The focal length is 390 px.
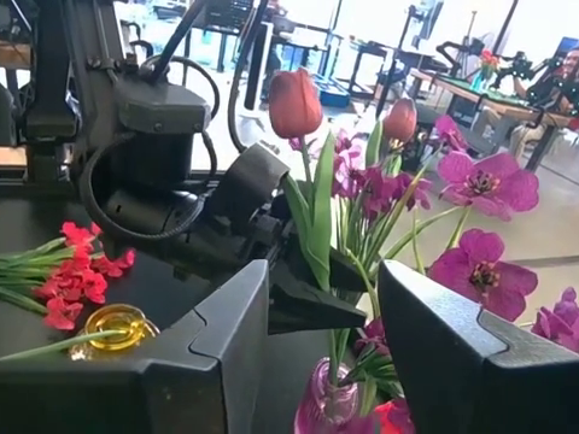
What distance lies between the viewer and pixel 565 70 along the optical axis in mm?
3048

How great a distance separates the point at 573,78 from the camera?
3.06 meters

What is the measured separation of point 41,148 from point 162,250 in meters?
0.46

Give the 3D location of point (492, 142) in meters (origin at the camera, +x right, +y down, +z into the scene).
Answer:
(1.647, -0.601, 3.132)

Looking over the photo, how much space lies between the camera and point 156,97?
259 millimetres

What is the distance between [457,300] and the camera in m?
0.08

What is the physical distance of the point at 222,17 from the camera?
372.7cm

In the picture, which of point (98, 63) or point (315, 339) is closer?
point (98, 63)

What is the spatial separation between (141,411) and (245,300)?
0.04 m

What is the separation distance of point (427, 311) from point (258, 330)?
37mm

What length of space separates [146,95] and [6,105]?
1825mm

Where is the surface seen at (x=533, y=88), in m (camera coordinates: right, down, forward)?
(1.928, -1.013, 3.030)

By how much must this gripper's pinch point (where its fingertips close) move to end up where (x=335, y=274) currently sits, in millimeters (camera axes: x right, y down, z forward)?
(22, 24, 177)

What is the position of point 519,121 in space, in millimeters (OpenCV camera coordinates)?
(1804, -752, 3023)

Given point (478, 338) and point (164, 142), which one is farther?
point (164, 142)

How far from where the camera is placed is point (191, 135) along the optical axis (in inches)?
10.78

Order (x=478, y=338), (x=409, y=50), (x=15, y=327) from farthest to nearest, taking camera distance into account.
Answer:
(x=409, y=50), (x=15, y=327), (x=478, y=338)

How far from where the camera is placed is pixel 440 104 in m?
3.48

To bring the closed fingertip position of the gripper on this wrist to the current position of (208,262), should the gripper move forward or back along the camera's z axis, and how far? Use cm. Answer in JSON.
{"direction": "forward", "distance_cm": 16.0}

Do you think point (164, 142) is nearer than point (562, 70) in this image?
Yes

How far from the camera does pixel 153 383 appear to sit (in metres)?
0.04

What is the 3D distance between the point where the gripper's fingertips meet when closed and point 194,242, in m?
0.18

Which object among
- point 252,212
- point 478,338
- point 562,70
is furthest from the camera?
point 562,70

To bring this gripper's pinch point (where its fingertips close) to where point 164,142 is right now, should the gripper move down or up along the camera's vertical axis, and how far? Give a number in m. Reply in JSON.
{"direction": "up", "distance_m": 0.067}

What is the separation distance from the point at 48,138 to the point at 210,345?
0.65 m

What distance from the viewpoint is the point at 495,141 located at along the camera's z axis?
10.252 ft

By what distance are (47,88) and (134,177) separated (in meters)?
0.36
